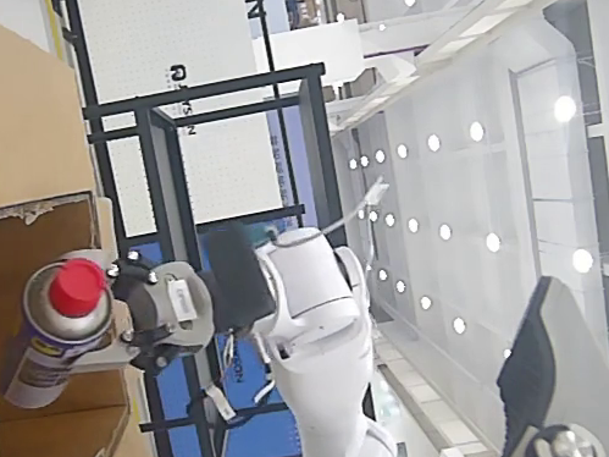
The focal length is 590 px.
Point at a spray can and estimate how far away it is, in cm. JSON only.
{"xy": [67, 310], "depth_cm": 39.2}
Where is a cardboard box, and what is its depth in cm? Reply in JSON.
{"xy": [7, 154], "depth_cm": 37.0}
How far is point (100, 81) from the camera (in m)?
3.338
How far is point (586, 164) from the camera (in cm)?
508.7
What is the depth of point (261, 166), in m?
3.393
